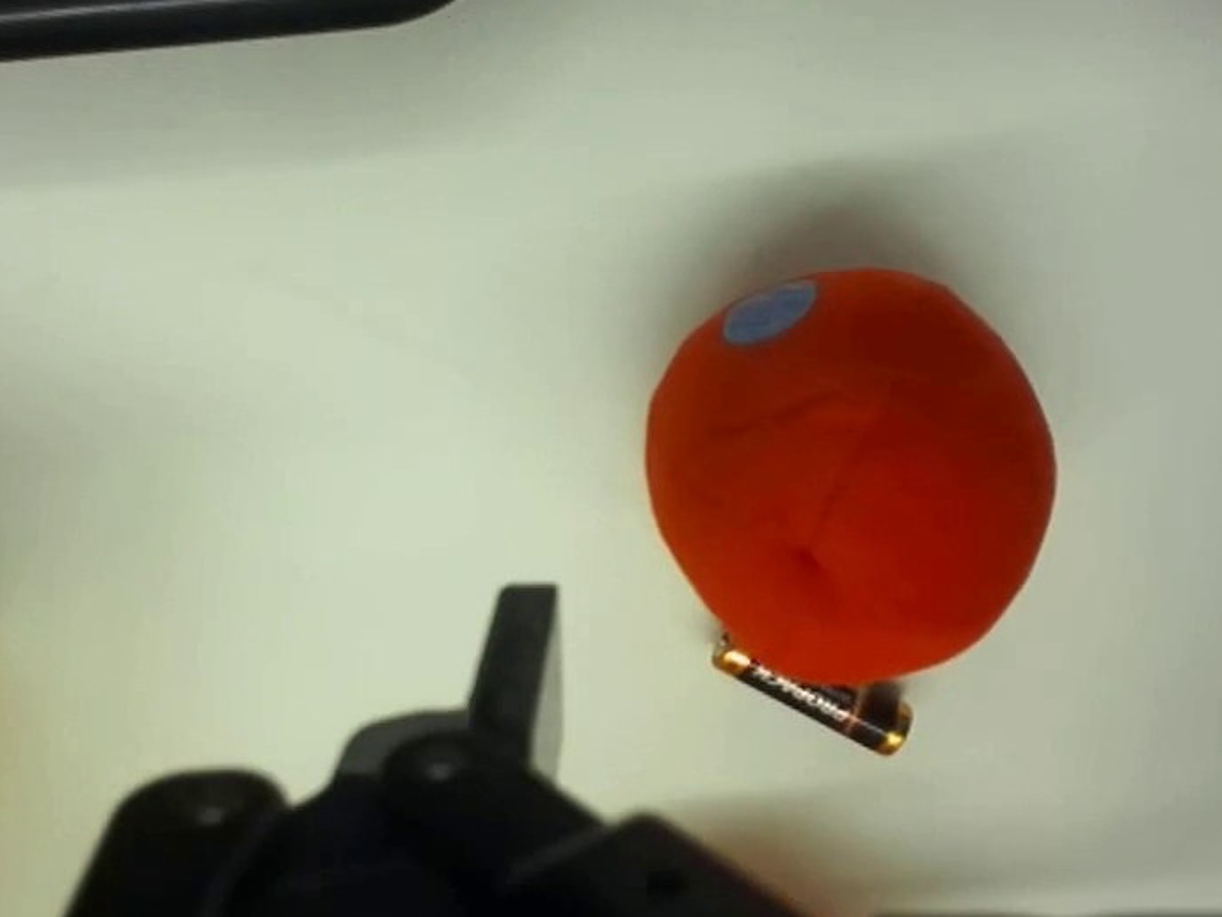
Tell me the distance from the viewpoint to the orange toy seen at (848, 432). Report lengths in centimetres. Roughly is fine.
22

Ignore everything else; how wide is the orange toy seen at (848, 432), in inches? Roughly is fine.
3

